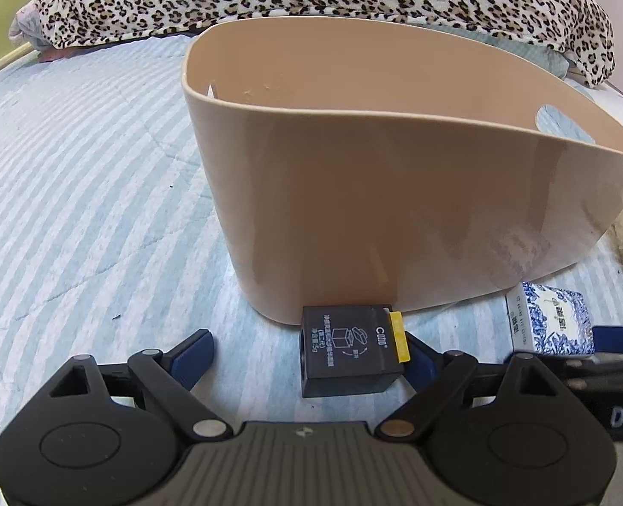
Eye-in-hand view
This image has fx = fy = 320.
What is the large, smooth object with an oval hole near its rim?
A plastic basket or bin
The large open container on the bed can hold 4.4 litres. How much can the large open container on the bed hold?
4.4 litres
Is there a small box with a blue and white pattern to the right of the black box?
Yes, there is
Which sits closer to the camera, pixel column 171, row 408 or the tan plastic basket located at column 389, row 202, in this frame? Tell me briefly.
That's pixel column 171, row 408.
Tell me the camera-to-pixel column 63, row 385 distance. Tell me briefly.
It's roughly 6.7 centimeters from the lens.
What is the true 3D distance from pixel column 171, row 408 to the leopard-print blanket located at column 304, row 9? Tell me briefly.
About 62.7 centimeters, straight-line.
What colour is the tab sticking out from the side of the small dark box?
Yellow
